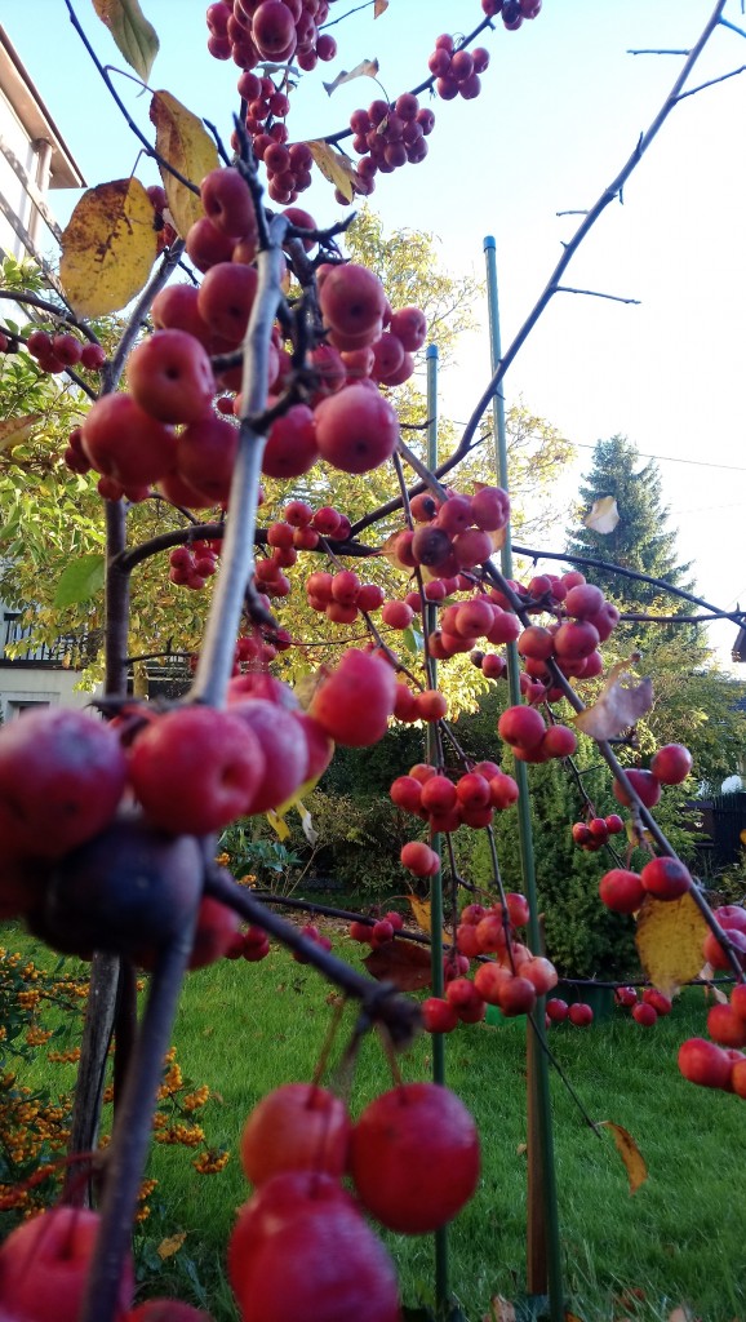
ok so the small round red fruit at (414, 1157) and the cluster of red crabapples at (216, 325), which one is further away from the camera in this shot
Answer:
The cluster of red crabapples.
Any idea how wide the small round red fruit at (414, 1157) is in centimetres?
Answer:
Approximately 2.4 centimeters.
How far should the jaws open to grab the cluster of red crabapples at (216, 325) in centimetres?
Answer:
Approximately 9.4 centimeters.
